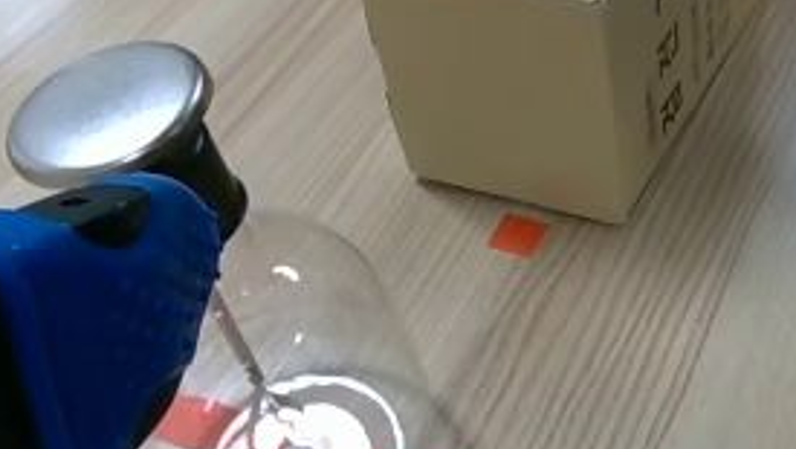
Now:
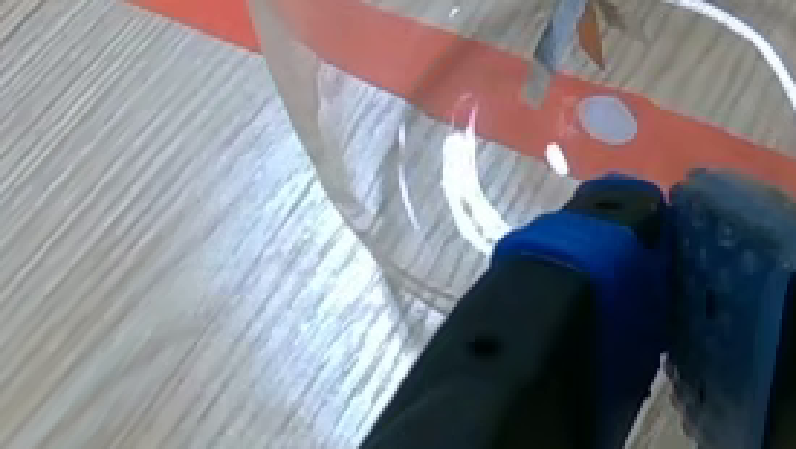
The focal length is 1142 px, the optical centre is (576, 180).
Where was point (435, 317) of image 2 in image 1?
out of view
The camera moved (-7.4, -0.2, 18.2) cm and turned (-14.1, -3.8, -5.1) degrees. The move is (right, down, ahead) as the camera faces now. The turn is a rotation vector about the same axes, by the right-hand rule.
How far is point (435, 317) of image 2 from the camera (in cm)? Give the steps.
In image 1: out of view, so can't triangulate
Estimated depth ~ 19.0 cm
